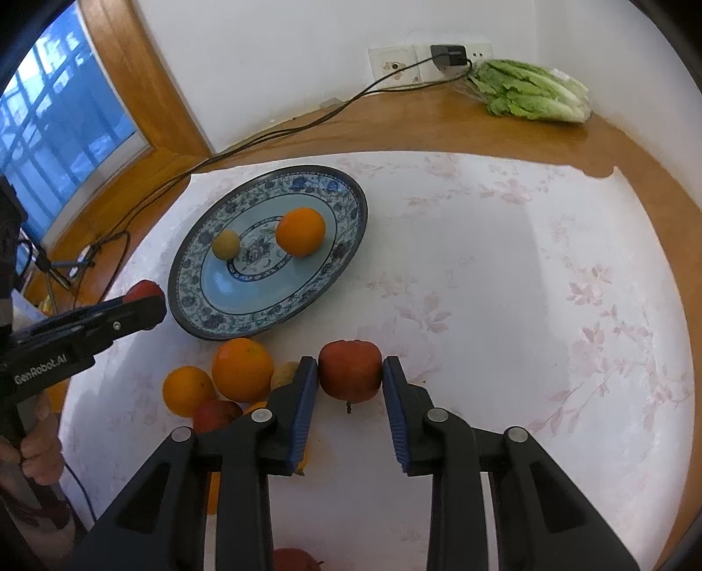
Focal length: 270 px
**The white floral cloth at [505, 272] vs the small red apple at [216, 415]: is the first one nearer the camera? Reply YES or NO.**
NO

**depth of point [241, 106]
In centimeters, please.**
36.6 centimeters

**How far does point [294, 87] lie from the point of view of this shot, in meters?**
0.366 meters

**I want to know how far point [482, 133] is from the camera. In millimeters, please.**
257 millimeters

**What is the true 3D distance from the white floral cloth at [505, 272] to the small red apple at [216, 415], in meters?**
0.182 meters

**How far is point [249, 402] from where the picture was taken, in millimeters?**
129 millimeters

